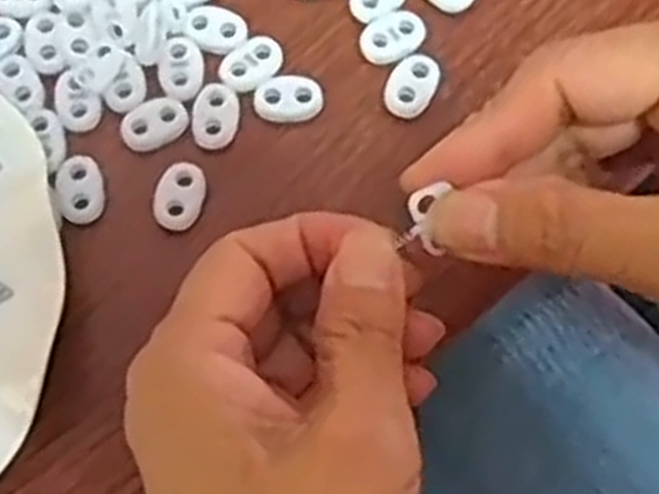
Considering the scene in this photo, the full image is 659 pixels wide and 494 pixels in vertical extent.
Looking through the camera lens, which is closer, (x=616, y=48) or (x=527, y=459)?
(x=616, y=48)

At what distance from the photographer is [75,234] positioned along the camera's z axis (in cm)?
33.3

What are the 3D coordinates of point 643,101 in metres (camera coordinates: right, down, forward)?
(0.072, -0.033, 0.247)

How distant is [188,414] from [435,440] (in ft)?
0.804

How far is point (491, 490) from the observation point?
448 mm

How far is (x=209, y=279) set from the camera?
254 millimetres

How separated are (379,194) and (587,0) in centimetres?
10.2

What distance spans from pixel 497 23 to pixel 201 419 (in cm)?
19.6

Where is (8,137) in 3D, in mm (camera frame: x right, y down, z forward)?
(-101, -35, 323)

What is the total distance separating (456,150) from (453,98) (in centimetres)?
10.2

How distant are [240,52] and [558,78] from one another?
0.133 meters

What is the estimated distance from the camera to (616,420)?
42.8 cm

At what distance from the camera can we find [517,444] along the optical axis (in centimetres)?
44.3

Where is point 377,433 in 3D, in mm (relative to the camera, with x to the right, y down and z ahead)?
(10, 40, 228)

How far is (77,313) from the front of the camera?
1.068 feet

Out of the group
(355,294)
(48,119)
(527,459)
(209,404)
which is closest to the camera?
(209,404)

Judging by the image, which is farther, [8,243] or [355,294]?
[8,243]

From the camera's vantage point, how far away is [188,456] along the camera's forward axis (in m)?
0.231

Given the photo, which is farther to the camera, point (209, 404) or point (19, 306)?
point (19, 306)

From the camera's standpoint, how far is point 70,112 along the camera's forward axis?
0.343 meters

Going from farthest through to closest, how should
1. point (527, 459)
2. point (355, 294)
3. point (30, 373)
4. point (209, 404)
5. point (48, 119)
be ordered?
point (527, 459) → point (48, 119) → point (30, 373) → point (355, 294) → point (209, 404)

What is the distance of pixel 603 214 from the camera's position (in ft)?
0.791

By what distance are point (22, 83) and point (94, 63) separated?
25 millimetres
